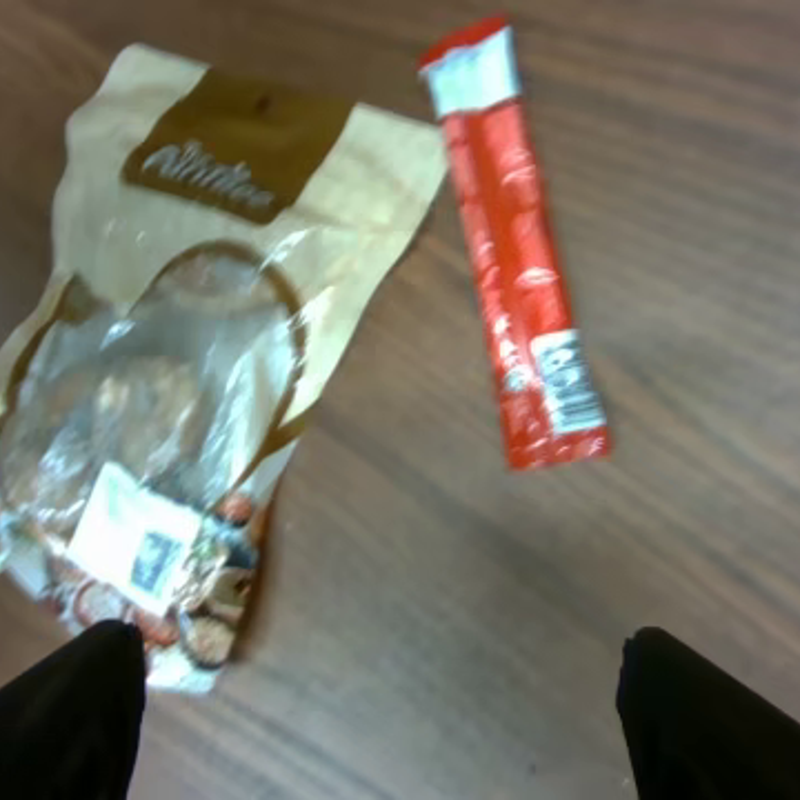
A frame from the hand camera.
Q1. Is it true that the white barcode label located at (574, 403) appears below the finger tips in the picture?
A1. No

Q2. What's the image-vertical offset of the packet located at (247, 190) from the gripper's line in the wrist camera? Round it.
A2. 3 cm up

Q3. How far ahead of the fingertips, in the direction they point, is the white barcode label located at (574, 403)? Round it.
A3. 14 cm

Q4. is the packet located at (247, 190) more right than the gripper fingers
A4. No

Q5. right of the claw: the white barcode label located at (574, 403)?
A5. Yes

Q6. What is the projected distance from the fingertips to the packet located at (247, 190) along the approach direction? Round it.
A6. 19 cm

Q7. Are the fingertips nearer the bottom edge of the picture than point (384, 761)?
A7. No

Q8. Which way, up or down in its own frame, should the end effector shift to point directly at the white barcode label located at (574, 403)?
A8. Down

